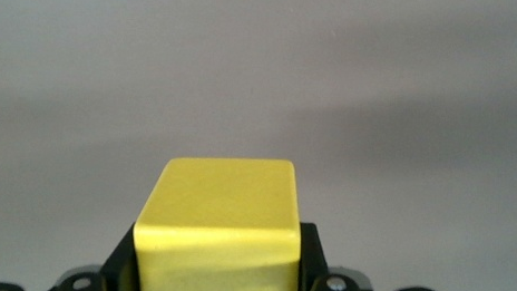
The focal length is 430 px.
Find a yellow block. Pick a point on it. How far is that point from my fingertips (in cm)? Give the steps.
Where the fingertips would meet: at (226, 246), depth ≈ 16.4 cm
Yellow block: at (218, 239), depth ≈ 12.0 cm
Ahead = object depth - fingertip depth = 12.0 - 16.4 = -4.4 cm
Right of the fingertips ≈ 0.1 cm
Down from the fingertips ≈ -1.8 cm
Total distance = √(ahead² + right² + down²) = √((-4.4)² + 0.1² + (-1.8)²) = 4.8 cm
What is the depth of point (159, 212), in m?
0.130
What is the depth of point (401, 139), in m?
0.337
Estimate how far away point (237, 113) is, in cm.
34.1
